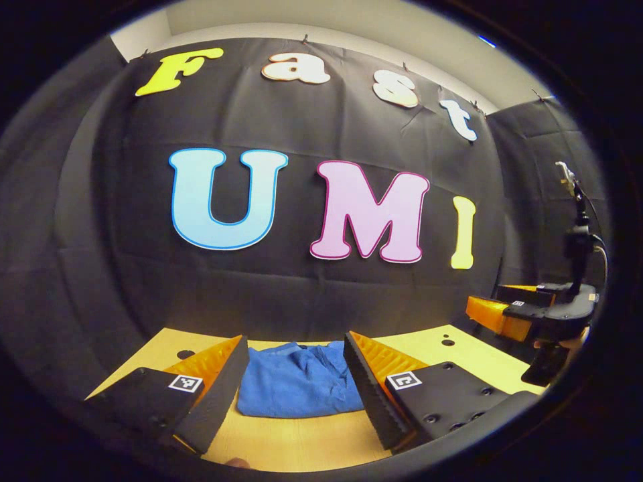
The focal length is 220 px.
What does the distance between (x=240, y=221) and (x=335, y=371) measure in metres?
0.518

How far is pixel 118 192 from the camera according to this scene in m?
0.407

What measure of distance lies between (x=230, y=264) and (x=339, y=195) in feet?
1.229

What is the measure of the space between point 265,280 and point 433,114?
3.410 feet

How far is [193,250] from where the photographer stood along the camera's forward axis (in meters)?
0.507

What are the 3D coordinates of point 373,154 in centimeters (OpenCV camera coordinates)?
(17.1, -30.8, 61.4)

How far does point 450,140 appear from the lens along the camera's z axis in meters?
0.734

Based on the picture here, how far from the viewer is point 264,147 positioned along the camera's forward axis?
0.536m

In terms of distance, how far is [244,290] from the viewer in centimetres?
56.0

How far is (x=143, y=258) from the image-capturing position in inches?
18.51

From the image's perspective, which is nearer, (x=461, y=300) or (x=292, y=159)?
(x=292, y=159)

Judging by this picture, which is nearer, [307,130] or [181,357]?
[181,357]

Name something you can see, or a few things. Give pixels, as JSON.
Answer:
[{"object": "pale wooden counter", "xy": [293, 438]}]

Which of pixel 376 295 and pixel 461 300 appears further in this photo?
pixel 461 300

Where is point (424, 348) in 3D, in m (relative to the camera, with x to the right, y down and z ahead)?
(0.369, 0.406, 0.585)

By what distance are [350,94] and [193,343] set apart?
1093 mm

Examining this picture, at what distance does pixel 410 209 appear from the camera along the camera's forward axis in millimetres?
647

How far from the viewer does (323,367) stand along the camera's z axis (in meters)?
0.469
